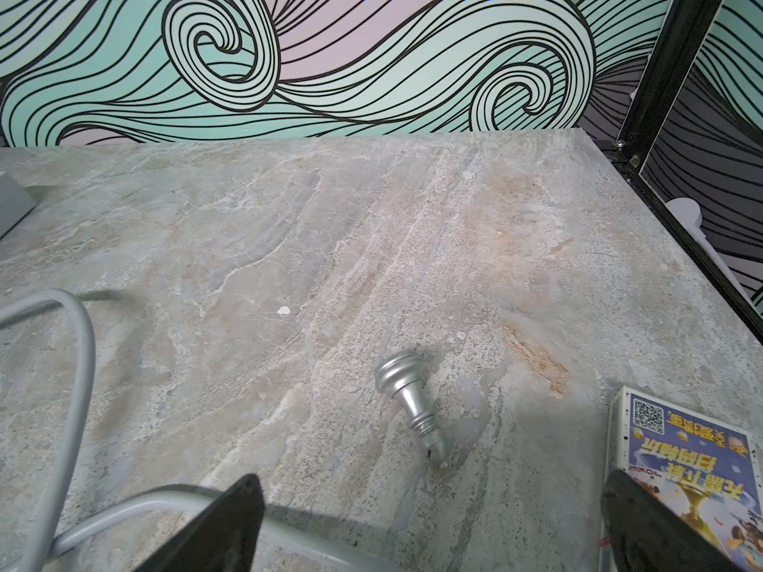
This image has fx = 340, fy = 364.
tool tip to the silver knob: 0.09 m
